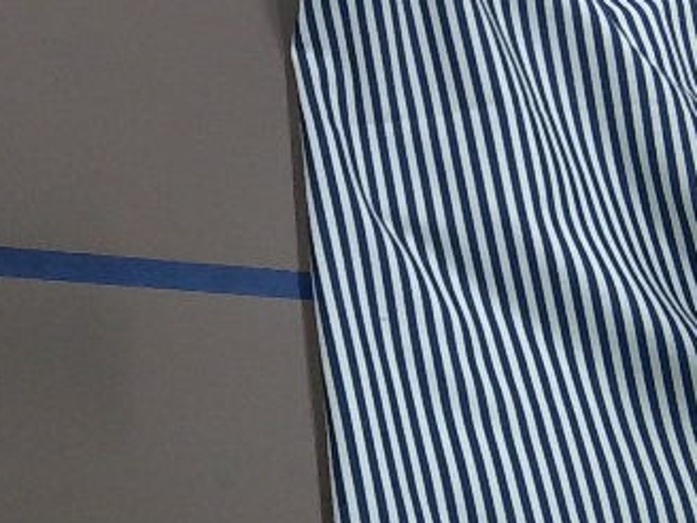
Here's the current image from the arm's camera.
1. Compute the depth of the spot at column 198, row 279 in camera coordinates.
Approximately 33.1 cm.
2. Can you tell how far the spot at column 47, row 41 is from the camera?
The camera is 34.3 cm from the spot at column 47, row 41.
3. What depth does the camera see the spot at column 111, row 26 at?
Close to 34.9 cm.
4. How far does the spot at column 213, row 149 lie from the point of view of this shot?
Maybe 34.4 cm.
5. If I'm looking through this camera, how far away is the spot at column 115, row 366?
31.8 cm.
